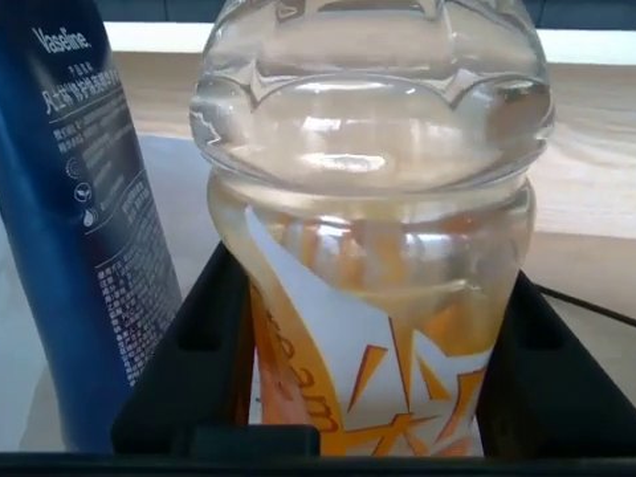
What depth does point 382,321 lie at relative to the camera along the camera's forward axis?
0.260 ft

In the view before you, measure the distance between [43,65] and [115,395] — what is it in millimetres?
103

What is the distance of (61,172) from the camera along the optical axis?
109 millimetres

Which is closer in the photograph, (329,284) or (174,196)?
(329,284)

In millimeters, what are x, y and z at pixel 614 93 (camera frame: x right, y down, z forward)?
(243, -119, 352)

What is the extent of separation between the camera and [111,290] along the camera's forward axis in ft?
0.42

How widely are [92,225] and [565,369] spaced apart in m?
0.12

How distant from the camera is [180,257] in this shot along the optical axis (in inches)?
8.96

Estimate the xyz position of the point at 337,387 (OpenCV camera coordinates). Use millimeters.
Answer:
(4, 30, 86)

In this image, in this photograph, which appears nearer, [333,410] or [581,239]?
[333,410]

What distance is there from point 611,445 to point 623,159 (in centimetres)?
39.9

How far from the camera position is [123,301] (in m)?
0.13

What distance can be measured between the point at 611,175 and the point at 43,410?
1.469ft

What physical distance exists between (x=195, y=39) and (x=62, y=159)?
0.729ft

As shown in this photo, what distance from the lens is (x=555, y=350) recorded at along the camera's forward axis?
80 millimetres

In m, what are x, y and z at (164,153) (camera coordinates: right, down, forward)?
(-0.077, -0.042, 0.218)

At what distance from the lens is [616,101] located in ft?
1.17

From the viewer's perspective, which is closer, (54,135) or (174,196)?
(54,135)

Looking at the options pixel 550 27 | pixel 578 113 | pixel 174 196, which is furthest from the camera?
pixel 578 113

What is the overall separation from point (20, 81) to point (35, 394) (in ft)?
0.42

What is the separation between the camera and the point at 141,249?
0.470ft

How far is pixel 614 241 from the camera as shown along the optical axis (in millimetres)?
400

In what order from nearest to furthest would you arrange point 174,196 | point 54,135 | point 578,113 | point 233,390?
1. point 233,390
2. point 54,135
3. point 174,196
4. point 578,113
